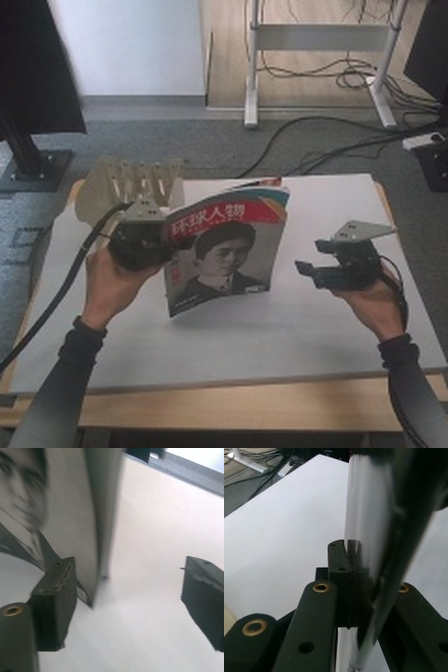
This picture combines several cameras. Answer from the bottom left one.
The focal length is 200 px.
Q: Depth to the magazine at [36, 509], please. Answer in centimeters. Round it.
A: 18 centimeters
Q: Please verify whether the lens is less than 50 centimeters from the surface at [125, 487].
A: yes
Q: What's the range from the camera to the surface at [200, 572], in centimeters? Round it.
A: 9 centimeters
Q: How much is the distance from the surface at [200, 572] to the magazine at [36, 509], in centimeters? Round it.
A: 15 centimeters
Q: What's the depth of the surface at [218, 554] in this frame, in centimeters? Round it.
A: 30 centimeters
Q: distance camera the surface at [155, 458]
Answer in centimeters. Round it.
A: 191 centimeters
